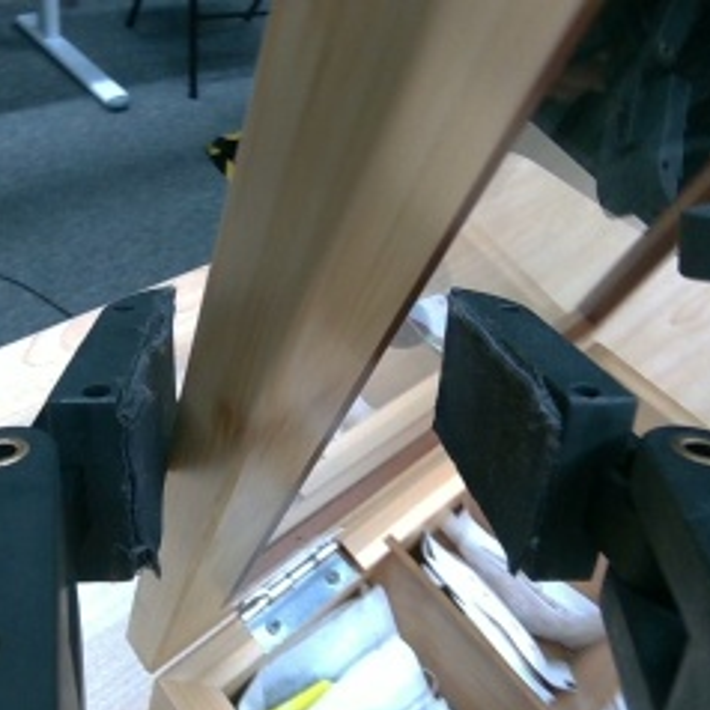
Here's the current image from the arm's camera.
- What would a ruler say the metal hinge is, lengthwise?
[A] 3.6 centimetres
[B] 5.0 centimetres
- [A]
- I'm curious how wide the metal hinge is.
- 1.5 centimetres.
